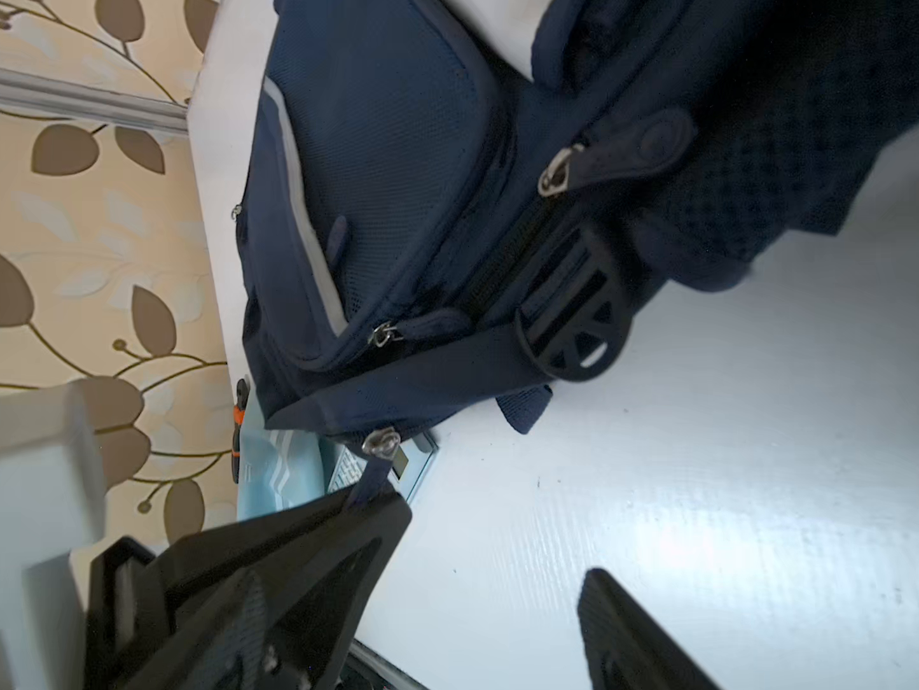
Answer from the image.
Is the strap located at column 519, row 415 on the gripper's right or left side?
Answer: right
how far ahead of the gripper tips is the strap located at column 519, row 415 along its axis
Answer: 12.4 centimeters
